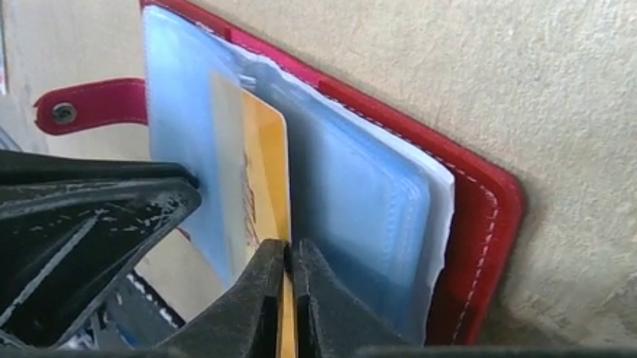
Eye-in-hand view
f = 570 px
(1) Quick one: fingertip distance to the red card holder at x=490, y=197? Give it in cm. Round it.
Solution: 6 cm
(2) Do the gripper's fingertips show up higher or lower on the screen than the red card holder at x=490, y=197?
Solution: lower
